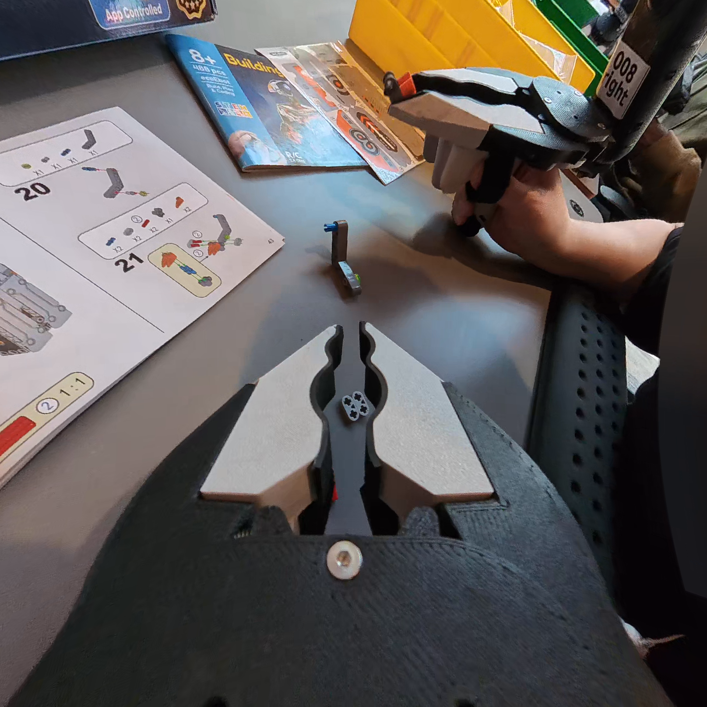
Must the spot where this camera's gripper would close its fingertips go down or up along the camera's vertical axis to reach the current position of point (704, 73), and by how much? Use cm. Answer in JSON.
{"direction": "up", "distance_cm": 62.7}

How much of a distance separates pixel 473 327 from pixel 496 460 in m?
0.21

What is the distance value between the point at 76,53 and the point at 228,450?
27.8 cm

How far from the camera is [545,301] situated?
329 mm

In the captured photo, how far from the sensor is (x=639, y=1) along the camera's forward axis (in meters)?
0.18

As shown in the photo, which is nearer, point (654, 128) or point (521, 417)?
point (521, 417)

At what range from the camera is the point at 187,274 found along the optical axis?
16.3 cm

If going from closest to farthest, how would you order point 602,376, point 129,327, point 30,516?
point 30,516, point 129,327, point 602,376

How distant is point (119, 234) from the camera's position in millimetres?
155

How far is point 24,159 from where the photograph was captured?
0.486ft

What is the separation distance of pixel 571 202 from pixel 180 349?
2.060ft

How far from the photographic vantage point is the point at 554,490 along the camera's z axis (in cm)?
6.5

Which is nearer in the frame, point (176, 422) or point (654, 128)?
point (176, 422)

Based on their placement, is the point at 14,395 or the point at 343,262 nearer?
the point at 14,395

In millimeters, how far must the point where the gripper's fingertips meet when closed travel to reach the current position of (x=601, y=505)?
224

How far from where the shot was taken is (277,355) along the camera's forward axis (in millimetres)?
171

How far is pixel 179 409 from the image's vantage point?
0.458 ft

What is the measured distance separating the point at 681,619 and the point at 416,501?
264 mm

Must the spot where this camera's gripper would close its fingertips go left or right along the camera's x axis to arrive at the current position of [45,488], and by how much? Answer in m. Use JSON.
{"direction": "left", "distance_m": 0.115}

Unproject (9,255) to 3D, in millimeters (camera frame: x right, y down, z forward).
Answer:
(-149, -43, 128)

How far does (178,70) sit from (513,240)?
31.5 cm

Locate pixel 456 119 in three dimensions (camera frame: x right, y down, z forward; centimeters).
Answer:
(6.5, -14.9, 18.9)

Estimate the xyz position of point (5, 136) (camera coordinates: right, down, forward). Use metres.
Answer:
(-0.175, -0.109, 0.149)

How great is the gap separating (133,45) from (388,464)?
32.3 centimetres

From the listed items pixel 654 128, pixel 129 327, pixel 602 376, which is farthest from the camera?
pixel 654 128

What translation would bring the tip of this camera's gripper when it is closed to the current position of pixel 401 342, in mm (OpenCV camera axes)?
(36, 6, 63)

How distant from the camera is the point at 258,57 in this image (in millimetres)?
261
